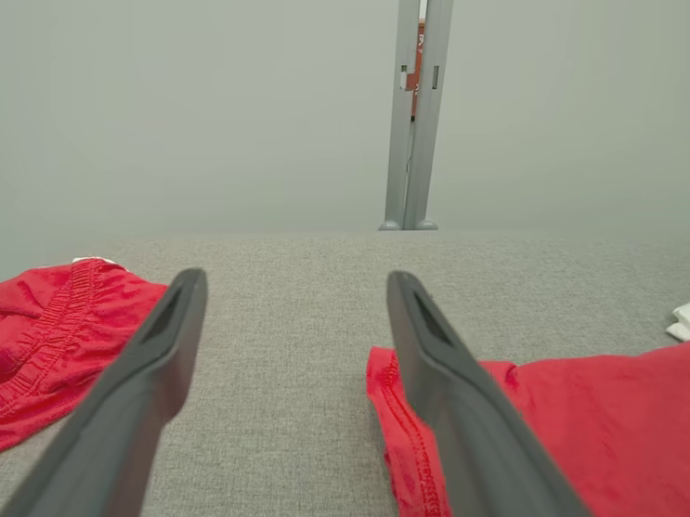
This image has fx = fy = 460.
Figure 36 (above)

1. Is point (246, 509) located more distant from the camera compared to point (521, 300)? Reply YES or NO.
NO
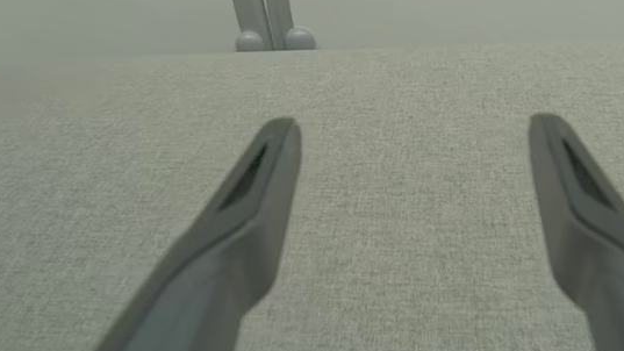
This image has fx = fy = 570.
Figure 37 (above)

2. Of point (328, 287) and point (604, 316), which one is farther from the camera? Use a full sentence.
Of point (604, 316) and point (328, 287), the more remote from the camera is point (328, 287).
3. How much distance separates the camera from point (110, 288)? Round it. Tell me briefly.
The range from the camera to point (110, 288) is 25 cm.
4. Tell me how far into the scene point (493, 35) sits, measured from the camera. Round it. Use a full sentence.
Seen from the camera, point (493, 35) lies at a depth of 70 cm.
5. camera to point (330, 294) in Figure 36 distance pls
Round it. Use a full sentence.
Relative to the camera, point (330, 294) in Figure 36 sits at a depth of 36 cm.
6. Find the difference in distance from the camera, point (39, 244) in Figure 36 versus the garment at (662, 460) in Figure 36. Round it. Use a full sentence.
The range offset of point (39, 244) in Figure 36 beyond the garment at (662, 460) in Figure 36 is 54 cm.
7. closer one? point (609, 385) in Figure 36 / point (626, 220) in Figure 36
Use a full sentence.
When point (609, 385) in Figure 36 and point (626, 220) in Figure 36 are compared by distance to the camera, the closer is point (609, 385) in Figure 36.
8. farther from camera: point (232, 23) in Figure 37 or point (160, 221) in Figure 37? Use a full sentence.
Between point (160, 221) in Figure 37 and point (232, 23) in Figure 37, the one that lies farther from the camera is point (232, 23) in Figure 37.
